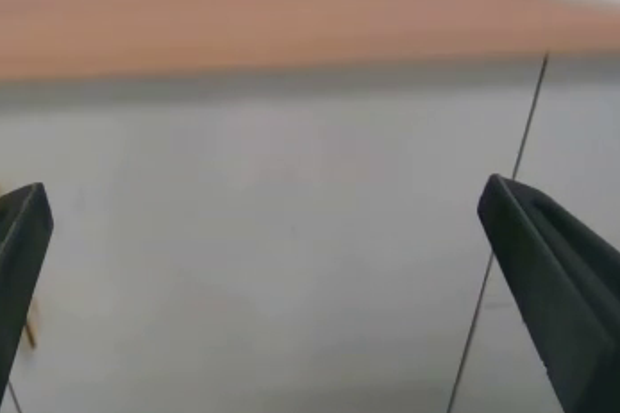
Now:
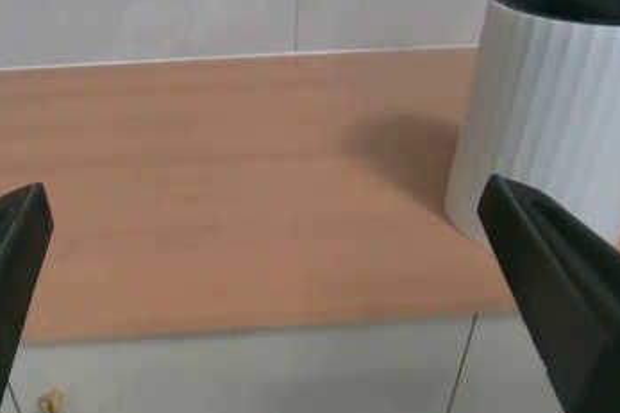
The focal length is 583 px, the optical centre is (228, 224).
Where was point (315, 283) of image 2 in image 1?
[337, 19]
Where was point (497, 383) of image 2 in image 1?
[568, 183]
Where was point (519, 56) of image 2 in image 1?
out of view
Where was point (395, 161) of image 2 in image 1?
out of view
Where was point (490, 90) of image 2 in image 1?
out of view
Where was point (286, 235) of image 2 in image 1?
out of view
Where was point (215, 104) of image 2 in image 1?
out of view
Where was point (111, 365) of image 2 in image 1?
[68, 127]
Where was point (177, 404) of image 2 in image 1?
[158, 203]
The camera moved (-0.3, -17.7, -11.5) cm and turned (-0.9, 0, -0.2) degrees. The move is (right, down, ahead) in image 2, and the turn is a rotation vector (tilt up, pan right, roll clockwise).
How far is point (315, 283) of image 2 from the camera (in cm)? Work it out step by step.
In image 1: (337, 19)
Lens distortion: small
Corrected for the turn = (337, 19) rotated by (0.9, 0, 0.2) degrees = (338, 9)
Shift in y = 9 - 283 = -274 px
Pixels from centre = 9 - 224 = -215 px
Depth = (focal length * move down - pixels from centre * move ahead) / shift = (583 * (-17.7) - (-215) * (-11.5)) / (-274) = (-10319.1 - 2472.5) / (-274) = -12791.6 / (-274) = 46.7 cm
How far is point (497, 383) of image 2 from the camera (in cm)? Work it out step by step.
In image 1: (568, 183)
Lens distortion: small
Corrected for the turn = (568, 183) rotated by (0.9, 0, 0.2) degrees = (569, 175)
Shift in y = 175 - 383 = -208 px
Pixels from centre = 175 - 224 = -49 px
Depth = (focal length * move down - pixels from centre * move ahead) / shift = (583 * (-17.7) - (-49) * (-11.5)) / (-208) = (-10319.1 - 563.5) / (-208) = -10882.6 / (-208) = 52.3 cm
